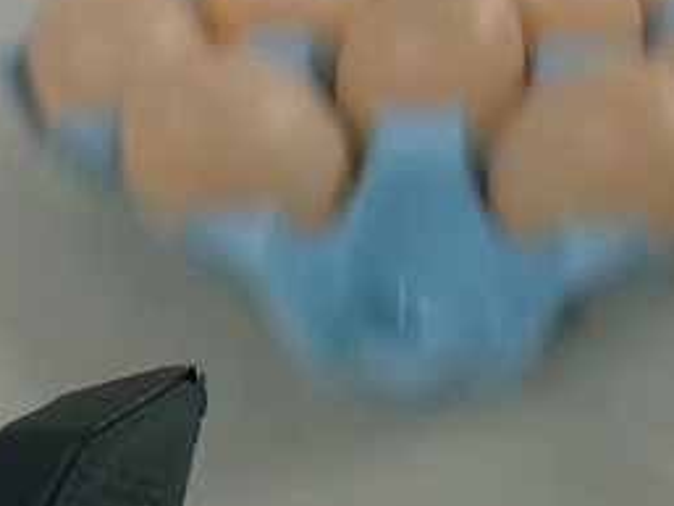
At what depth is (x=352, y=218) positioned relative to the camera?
19.5 cm

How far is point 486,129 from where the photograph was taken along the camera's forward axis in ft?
0.712

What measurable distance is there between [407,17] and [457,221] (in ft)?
0.176

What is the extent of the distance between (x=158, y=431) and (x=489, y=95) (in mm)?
145

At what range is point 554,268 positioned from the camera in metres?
0.181

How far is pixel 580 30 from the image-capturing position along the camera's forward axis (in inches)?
9.33

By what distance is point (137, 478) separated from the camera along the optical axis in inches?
3.34

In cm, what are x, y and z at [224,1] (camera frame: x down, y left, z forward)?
(-5.7, 2.5, 24.7)

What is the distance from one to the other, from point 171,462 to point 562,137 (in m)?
0.126

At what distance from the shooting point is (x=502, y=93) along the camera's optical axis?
0.221m

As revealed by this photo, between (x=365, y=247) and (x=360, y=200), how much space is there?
11mm

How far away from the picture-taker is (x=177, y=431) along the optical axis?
96 millimetres

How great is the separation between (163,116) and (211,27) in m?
0.058

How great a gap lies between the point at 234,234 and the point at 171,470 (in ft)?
0.305

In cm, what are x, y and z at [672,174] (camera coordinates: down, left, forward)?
(-1.5, -6.3, 19.0)

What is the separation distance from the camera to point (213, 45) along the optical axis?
9.80 inches

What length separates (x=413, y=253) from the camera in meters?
0.191

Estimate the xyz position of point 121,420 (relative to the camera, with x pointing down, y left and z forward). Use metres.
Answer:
(0.013, 0.017, 0.083)
